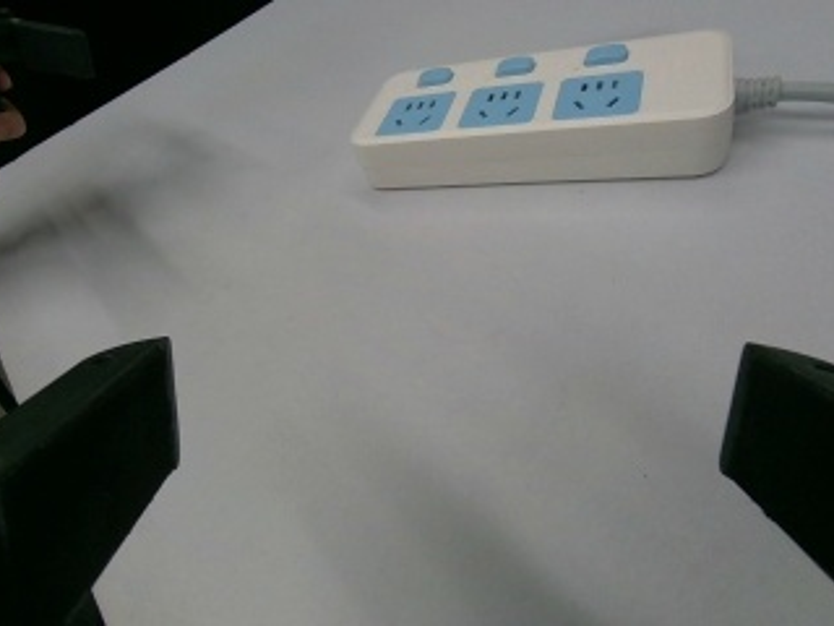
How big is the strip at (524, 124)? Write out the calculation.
Physical span ≈ 15.9 cm
Endpoints: (356, 146), (736, 98)
Apparent span = sqrt((736 - 356)^2 + (146 - 98)^2) = 383 px
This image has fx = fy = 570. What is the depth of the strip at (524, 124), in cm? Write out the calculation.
Depth = focal length * physical span / apparent span = 570 * 15.9 / 383 = 23.7 cm
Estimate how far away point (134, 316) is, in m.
0.294
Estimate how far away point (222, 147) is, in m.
0.391
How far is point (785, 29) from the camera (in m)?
0.275
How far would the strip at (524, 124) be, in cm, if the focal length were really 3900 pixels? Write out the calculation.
Depth = focal length * physical span / apparent span = 3900 * 15.9 / 383 = 161.9 cm
